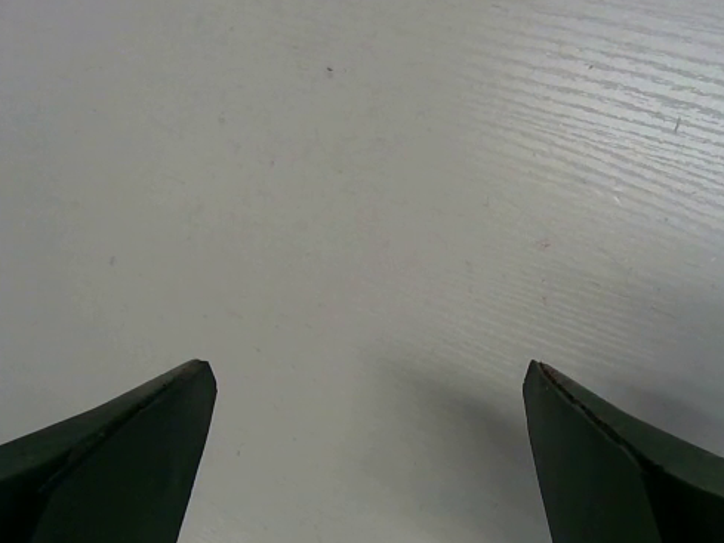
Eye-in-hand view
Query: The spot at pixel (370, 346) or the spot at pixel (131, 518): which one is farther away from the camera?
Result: spot at pixel (370, 346)
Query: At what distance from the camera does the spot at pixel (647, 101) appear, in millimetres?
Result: 204
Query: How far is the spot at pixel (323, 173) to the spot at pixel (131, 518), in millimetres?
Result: 200
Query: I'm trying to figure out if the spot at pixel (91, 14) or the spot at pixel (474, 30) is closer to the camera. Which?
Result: spot at pixel (474, 30)
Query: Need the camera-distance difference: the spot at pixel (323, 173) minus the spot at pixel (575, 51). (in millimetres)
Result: 62
